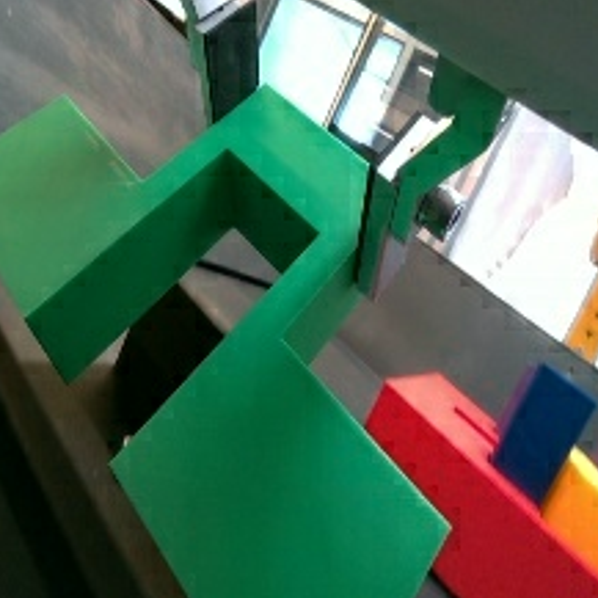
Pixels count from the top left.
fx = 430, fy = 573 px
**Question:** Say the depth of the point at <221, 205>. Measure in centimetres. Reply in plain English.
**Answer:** Looking through the camera, the point at <221, 205> is about 15.4 cm away.

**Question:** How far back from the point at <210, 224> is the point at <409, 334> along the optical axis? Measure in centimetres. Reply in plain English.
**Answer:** From the viewpoint, the point at <409, 334> is farther than the point at <210, 224> by approximately 40.9 cm.

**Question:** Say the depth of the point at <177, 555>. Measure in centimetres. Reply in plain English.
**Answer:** By my estimate, the point at <177, 555> is 9.0 cm from the camera.

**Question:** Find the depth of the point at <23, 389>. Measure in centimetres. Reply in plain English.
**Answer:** The camera sees the point at <23, 389> at a depth of 9.5 cm.

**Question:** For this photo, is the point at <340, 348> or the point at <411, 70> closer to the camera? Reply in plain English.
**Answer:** From the camera's viewpoint, the closer of the point at <340, 348> and the point at <411, 70> is the point at <340, 348>.

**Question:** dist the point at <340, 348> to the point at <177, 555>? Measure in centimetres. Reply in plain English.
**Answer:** The vector from the point at <340, 348> to the point at <177, 555> has a length of 46.8 cm.

